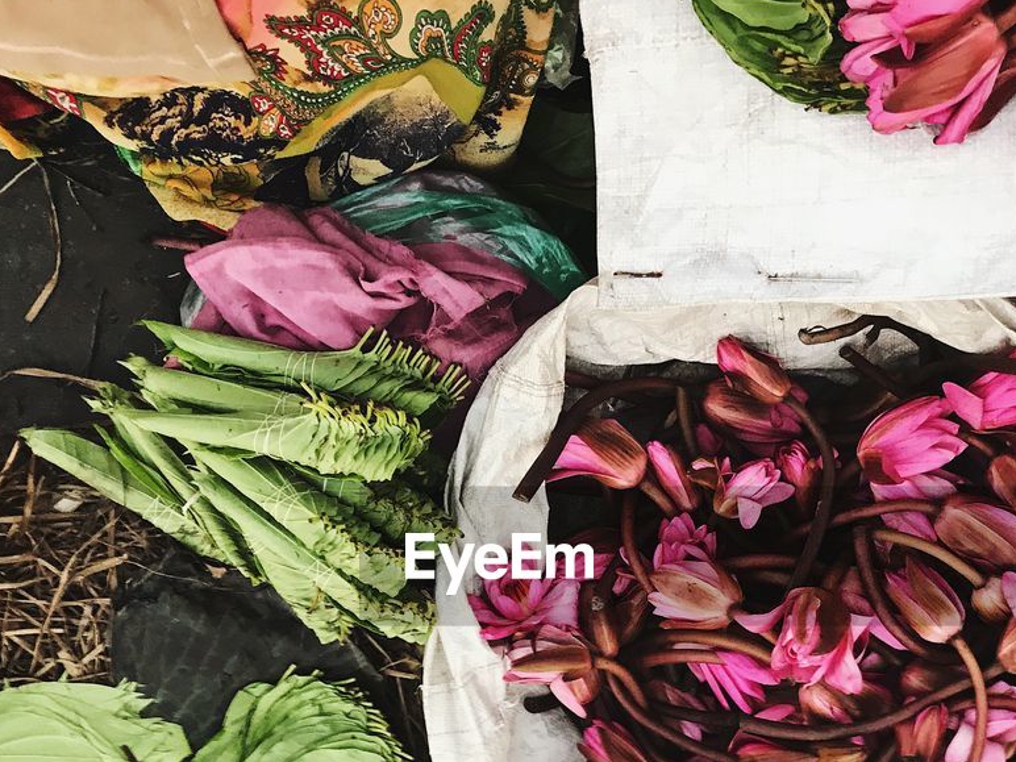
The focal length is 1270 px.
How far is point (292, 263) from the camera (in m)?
0.701
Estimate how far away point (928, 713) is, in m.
0.675
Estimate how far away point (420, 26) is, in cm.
65.7
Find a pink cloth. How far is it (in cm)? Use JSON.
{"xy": [358, 290], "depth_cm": 70.9}
